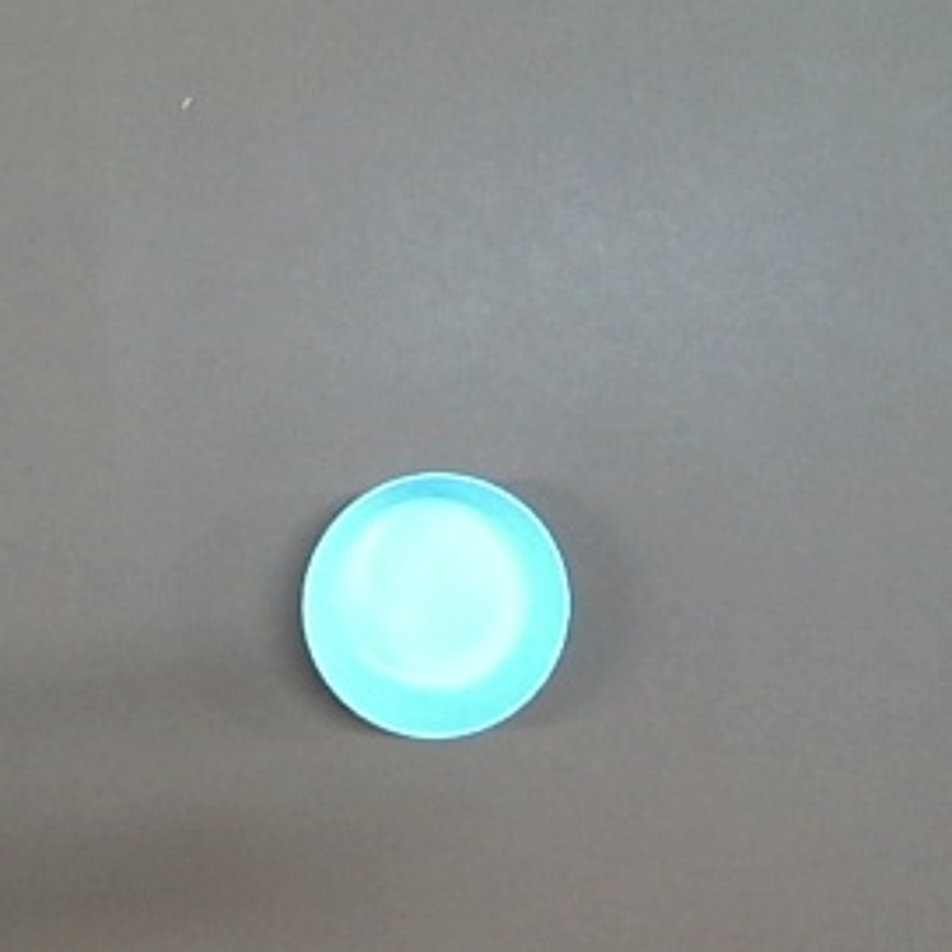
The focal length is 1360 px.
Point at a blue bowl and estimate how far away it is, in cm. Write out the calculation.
Location: (435, 607)
Edges: (302, 605), (568, 605)
Apparent size = 568 - 302 = 266 px
Physical size ~ 12.1 cm
Distance = focal length * physical size / apparent size = 1360 * 12.1 / 266 = 61.9 cm
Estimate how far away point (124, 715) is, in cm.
66.0
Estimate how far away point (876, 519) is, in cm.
63.6
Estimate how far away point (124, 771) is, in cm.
66.5
